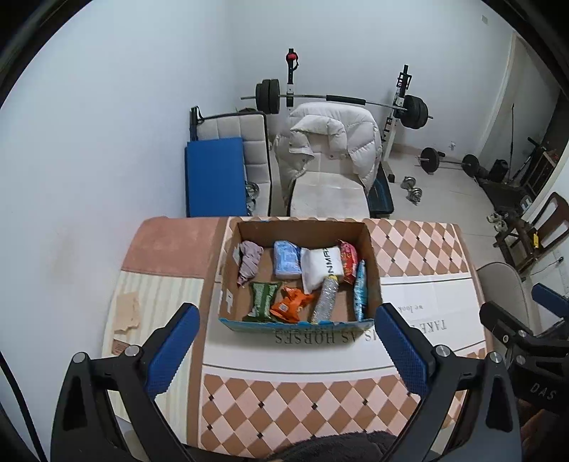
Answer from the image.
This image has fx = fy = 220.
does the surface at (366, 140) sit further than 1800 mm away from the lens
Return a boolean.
false
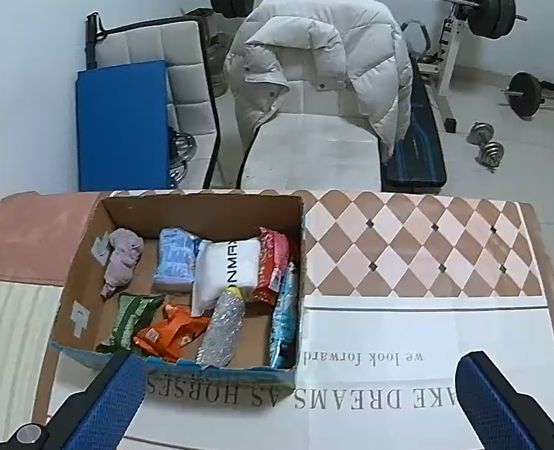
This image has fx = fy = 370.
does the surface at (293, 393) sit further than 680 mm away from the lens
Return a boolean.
false
